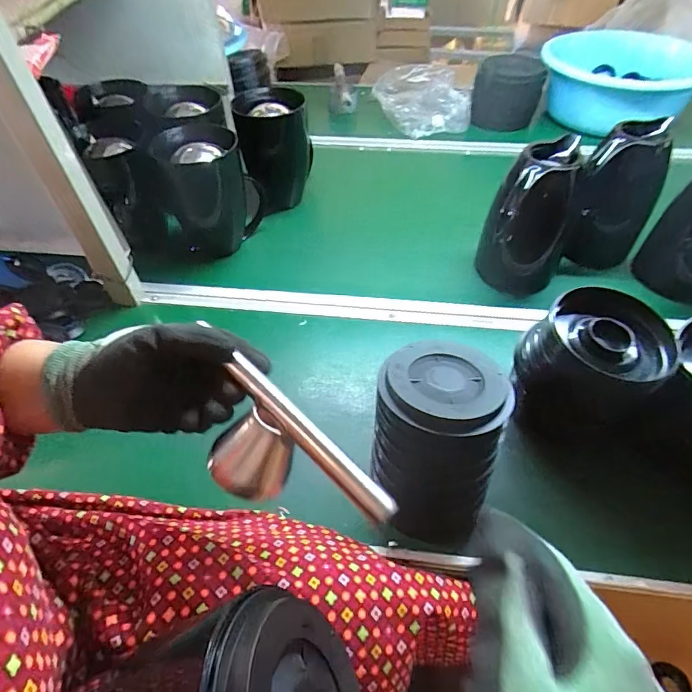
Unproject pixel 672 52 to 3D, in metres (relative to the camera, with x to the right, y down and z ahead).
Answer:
(0.862, -0.775, 1.149)

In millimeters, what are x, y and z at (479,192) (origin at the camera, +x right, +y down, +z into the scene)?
(265, -303, 861)

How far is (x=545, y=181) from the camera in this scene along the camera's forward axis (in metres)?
0.585

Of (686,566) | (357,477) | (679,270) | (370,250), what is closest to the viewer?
(357,477)

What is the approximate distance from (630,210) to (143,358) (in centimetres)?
74.7

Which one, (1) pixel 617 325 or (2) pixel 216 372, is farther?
(1) pixel 617 325

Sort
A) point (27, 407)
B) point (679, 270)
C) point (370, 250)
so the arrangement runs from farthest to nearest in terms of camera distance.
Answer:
point (370, 250) > point (679, 270) > point (27, 407)

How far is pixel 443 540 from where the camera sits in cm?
44.7

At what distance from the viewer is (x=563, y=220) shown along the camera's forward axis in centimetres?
64.0

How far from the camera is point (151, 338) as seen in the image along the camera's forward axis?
303mm

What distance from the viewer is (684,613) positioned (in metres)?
0.722

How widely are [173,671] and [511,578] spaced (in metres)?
0.176

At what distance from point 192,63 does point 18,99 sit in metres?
0.581

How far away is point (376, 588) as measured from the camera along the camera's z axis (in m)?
0.324

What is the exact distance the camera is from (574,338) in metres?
0.461

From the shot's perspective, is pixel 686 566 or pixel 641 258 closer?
pixel 686 566

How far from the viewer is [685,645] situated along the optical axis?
70.7cm

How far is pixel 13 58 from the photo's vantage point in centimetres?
44.7

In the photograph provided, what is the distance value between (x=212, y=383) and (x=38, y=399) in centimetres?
12.1

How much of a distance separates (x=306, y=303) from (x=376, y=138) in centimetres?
59.7

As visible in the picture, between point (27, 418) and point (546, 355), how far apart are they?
486mm

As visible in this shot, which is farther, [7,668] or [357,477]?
[357,477]

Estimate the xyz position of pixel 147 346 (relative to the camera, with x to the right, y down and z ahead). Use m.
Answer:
(-0.138, 0.000, 0.303)
